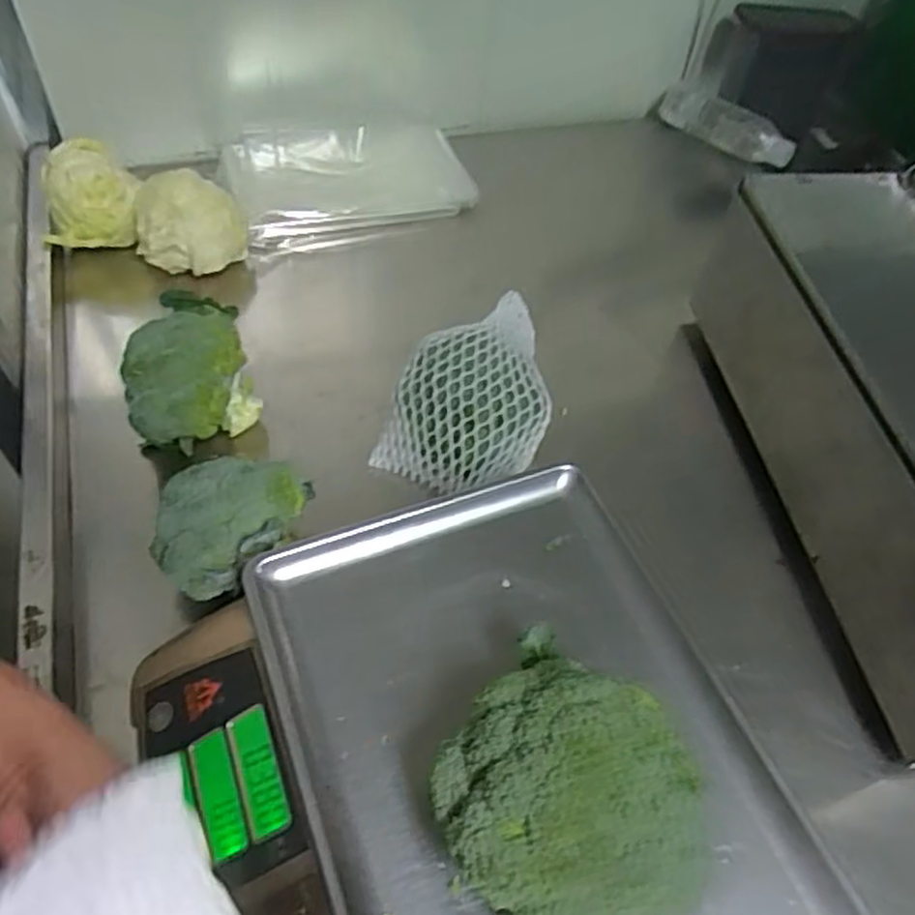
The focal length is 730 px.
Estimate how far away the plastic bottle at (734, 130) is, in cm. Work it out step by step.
Endpoints: (663, 94), (792, 158)
Real span ≈ 22.1 cm
Span in pixels = √((792 - 663)² + (158 - 94)²) = 144 px
Distance from the camera = focal length × real span / span in pixels = 730 × 22.1 / 144 = 112.0 cm
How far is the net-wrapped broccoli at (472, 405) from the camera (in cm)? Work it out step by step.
Endpoints: (510, 290), (510, 477)
Real span ≈ 16.4 cm
Span in pixels = 477 - 290 = 187 px
Distance from the camera = focal length × real span / span in pixels = 730 × 16.4 / 187 = 64.0 cm
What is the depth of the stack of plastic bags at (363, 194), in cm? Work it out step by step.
Endpoints: (235, 196), (467, 170)
Real span ≈ 29.9 cm
Span in pixels = √((467 - 235)² + (196 - 170)²) = 233 px
Distance from the camera = focal length × real span / span in pixels = 730 × 29.9 / 233 = 93.7 cm
